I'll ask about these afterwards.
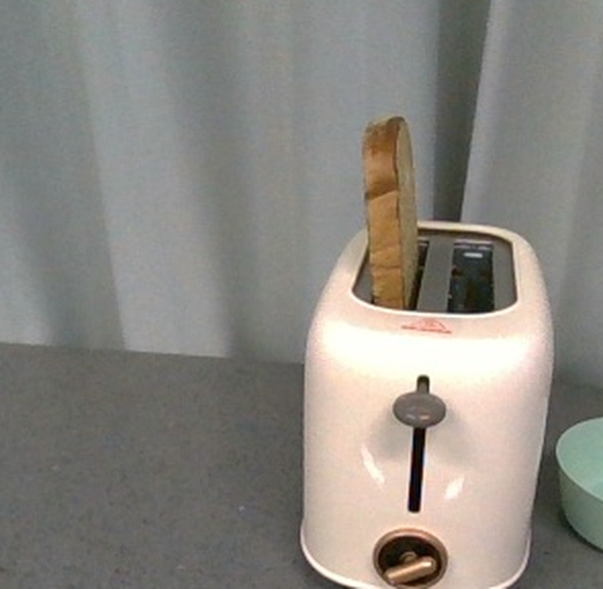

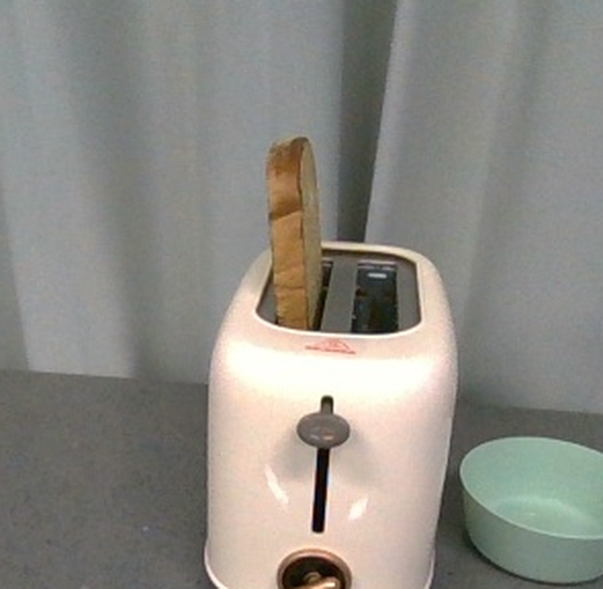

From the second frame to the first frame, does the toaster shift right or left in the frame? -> Right
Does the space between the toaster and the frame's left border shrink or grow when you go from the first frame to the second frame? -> Shrink
